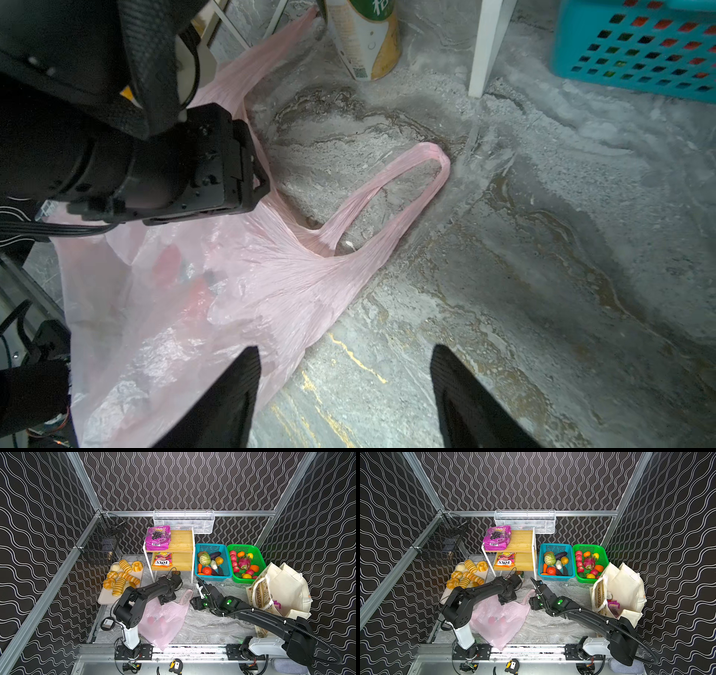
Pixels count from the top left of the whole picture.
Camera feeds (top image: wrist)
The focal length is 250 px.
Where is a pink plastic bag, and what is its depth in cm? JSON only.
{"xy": [240, 283], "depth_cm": 26.3}
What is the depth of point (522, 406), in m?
0.182
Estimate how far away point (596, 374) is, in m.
0.174
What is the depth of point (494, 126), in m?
0.229
